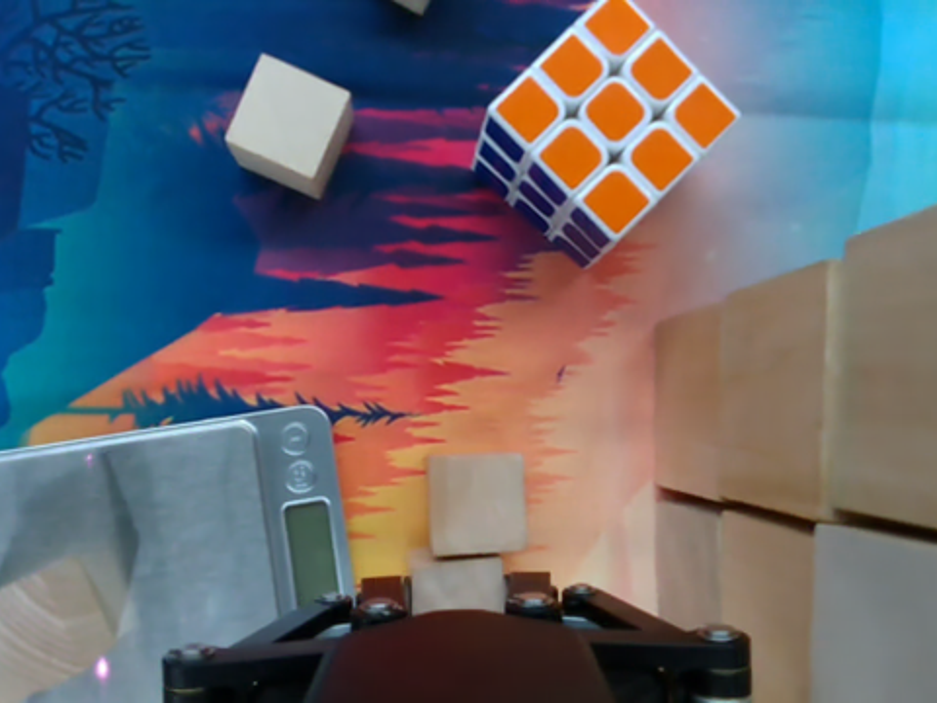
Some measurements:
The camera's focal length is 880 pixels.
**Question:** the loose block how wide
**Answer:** About 34 mm across.

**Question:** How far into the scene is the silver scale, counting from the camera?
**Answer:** The depth is 283 mm.

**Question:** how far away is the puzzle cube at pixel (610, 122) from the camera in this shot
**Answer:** I'd say 262 mm.

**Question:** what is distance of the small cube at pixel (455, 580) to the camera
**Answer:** 271 mm, roughly.

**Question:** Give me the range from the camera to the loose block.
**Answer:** 279 mm from the camera.

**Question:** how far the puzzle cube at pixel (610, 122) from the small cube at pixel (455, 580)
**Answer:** About 146 mm.

